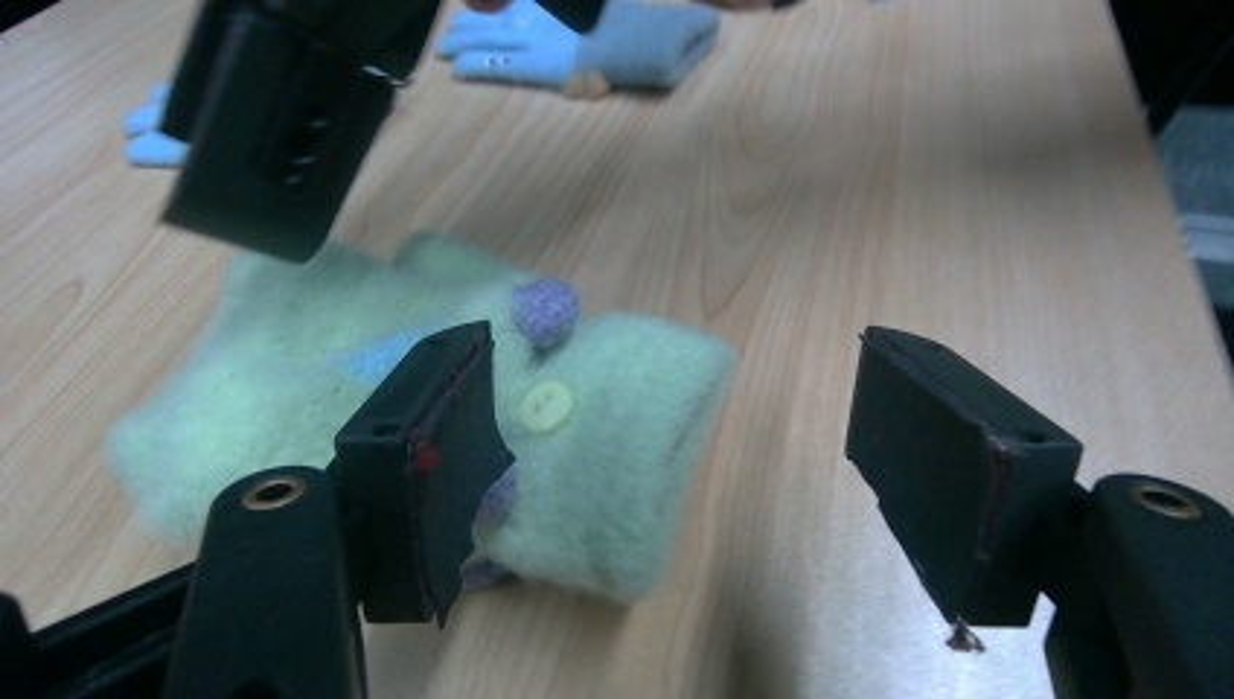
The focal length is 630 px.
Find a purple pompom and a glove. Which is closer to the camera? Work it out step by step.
Purple pompom: at (545, 298), depth ≈ 11.4 cm
Glove: at (650, 42), depth ≈ 25.2 cm
Compare the depths: 11.4 < 25.2
Closer to the camera: purple pompom
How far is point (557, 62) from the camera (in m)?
0.27
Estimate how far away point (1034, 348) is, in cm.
16.3
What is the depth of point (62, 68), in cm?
34.3
